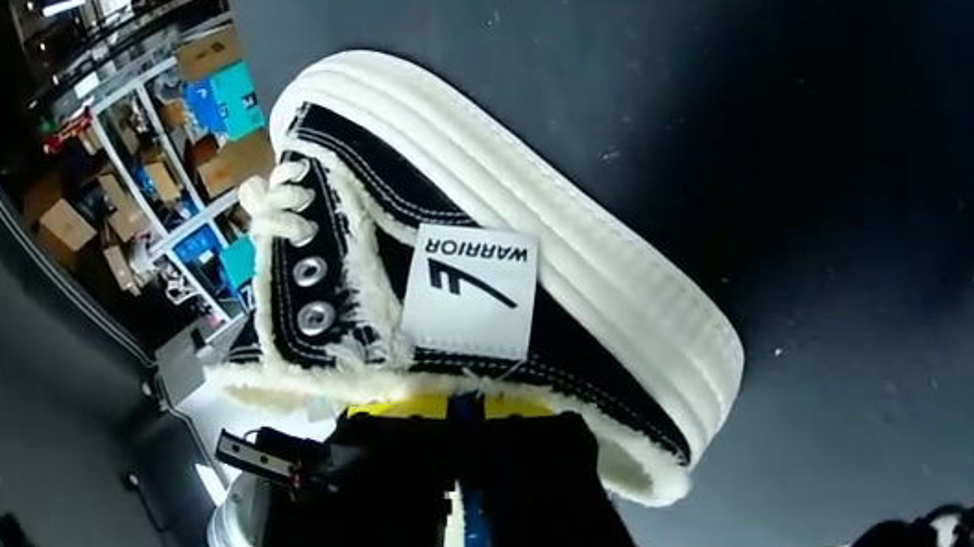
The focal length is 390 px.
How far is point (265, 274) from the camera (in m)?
0.11
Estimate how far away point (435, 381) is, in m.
0.09
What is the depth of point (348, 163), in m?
0.14
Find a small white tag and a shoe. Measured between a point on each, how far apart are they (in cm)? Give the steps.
Small white tag: at (474, 276), depth ≈ 9.9 cm
Shoe: at (387, 152), depth ≈ 13.1 cm
Gap across the image ≈ 4.8 cm
Depth gap = 13.1 - 9.9 = 3.2 cm
Total distance = √(gap across the image² + depth gap²) = √(4.8² + 3.2²) = 5.8 cm
